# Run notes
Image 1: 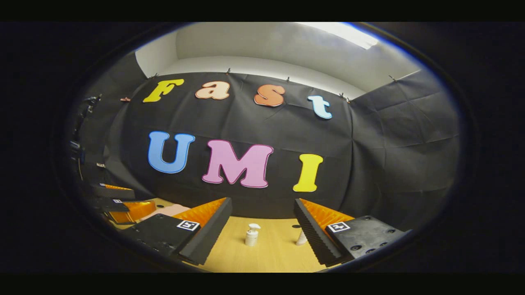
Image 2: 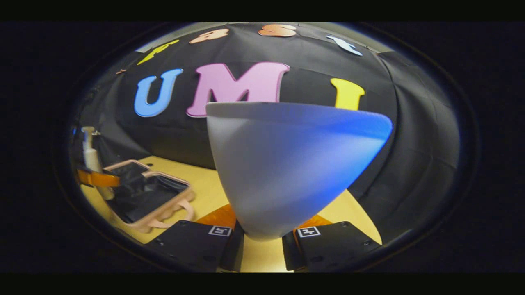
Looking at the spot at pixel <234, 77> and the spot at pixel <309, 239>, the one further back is the spot at pixel <234, 77>.
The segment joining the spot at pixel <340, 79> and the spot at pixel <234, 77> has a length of 16.5 inches.
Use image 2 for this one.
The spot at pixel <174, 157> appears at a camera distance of 21.0 inches.
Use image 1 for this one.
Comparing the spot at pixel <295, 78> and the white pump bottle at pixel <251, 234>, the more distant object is the spot at pixel <295, 78>.
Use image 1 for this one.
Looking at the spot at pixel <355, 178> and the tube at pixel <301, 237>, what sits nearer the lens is the tube at pixel <301, 237>.
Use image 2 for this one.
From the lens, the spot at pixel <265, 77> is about 13.6 inches away.
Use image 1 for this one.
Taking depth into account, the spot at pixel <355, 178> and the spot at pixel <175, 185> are 49.5 inches apart.
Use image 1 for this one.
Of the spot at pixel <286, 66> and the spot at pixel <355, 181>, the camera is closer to the spot at pixel <355, 181>.
